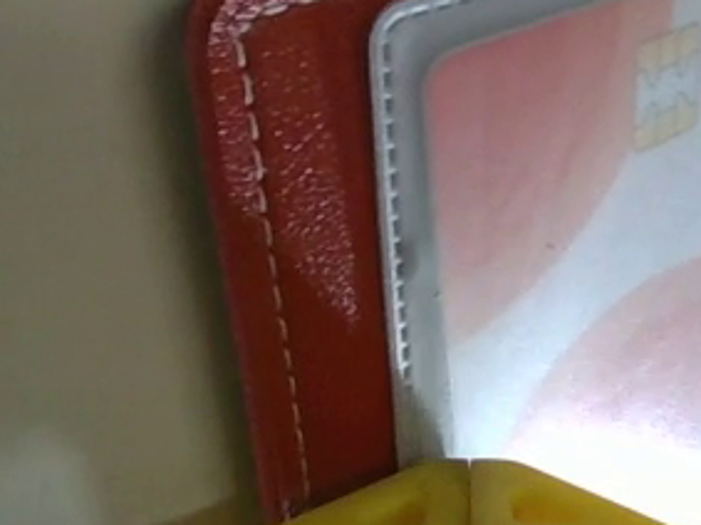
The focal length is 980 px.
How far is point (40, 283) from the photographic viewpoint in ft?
0.24

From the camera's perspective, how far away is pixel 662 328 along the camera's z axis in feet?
0.34

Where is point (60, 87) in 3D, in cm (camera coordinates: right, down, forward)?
(-1.9, -1.2, 6.7)

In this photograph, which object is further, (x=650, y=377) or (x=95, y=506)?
(x=650, y=377)

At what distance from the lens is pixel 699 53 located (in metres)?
0.09

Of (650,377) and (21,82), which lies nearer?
(21,82)

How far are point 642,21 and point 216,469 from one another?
0.178 ft

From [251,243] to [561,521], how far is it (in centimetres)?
3.3

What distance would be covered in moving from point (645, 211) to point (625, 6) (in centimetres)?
2.1

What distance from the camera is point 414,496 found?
0.280 ft

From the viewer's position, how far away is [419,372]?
3.41 inches

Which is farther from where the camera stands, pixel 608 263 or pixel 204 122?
pixel 608 263

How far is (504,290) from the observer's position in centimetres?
8.7

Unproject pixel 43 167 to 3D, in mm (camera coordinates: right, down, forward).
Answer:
(-21, -7, 69)

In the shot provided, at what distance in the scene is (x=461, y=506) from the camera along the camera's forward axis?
0.272 feet

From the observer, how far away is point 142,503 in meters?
0.09

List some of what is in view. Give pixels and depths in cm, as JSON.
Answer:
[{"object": "open card holder", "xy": [293, 177], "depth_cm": 7.3}]

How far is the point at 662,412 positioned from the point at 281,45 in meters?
0.07
